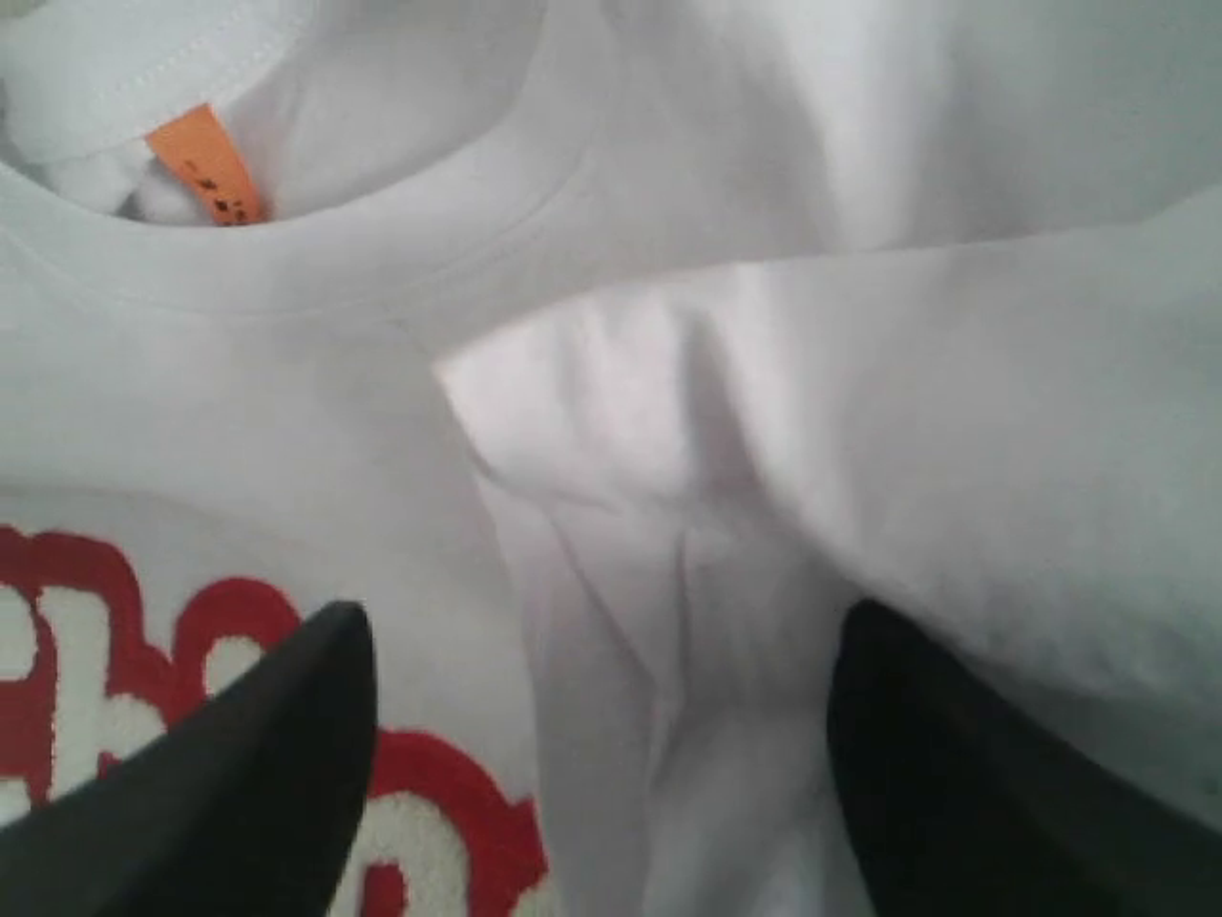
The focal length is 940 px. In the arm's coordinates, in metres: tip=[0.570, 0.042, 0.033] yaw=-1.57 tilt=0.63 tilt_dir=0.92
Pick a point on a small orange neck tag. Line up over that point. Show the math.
Small orange neck tag: pixel (207, 167)
Where the gripper would land: (649, 649)
Error right in the picture ~ -0.103 m
Error up in the picture ~ 0.081 m
Picture right, in the arm's axes = (cos(yaw), sin(yaw)) = (cos(-1.57), sin(-1.57)) = (0.001, -1.000)
Picture up, in the arm's axes = (-sin(yaw), cos(yaw)) = (1.000, 0.001)
Move = error right * picture right + error up * picture up = -0.103 * (0.001, -1.000) + 0.081 * (1.000, 0.001) = (0.081, 0.103) m
New position = tip + move = (0.570, 0.042) + (0.081, 0.103) = (0.651, 0.145) m
Length of the move = sqrt(0.081**2 + 0.103**2) = 0.131 m
Already lined up (within 0.02 m)? 0.131 >= 0.02, so no
